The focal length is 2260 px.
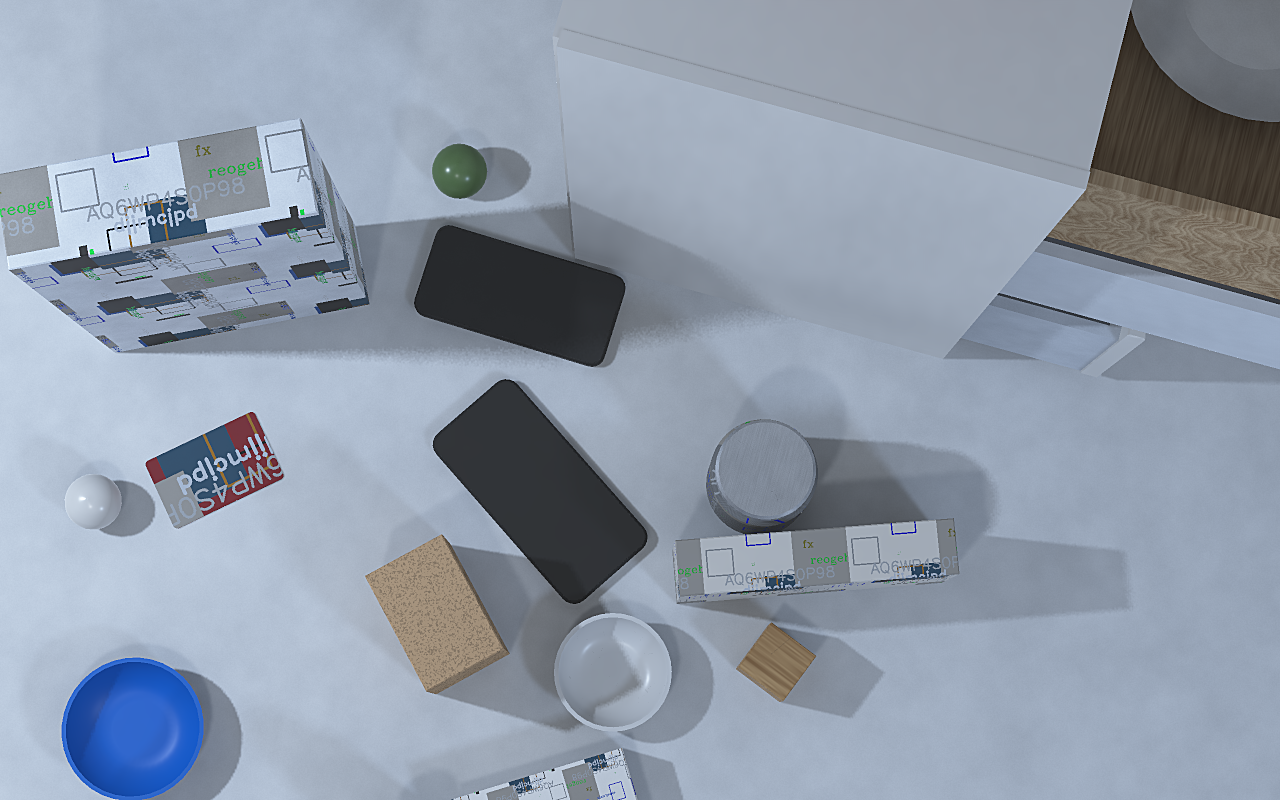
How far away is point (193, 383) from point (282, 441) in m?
0.077

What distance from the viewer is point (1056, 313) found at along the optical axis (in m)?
1.503

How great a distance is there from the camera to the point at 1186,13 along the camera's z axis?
4.310 feet

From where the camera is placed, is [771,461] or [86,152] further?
[86,152]

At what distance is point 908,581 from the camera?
156.0 cm

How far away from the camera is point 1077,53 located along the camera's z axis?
1146 mm

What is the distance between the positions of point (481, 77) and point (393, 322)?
194mm

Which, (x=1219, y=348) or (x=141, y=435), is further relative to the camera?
(x=141, y=435)

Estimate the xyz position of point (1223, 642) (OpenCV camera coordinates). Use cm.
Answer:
(41.5, 17.3, 160.4)

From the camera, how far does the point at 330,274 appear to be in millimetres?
1517

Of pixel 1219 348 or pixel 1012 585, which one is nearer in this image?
pixel 1219 348

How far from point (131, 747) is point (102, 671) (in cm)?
5.9

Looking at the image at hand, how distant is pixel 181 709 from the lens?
1.582 meters

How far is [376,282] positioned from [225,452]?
0.164 metres

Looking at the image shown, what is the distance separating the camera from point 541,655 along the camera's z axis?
159.8cm

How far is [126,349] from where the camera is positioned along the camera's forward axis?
1.624m

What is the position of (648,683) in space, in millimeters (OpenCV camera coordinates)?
(6, 200, 1590)
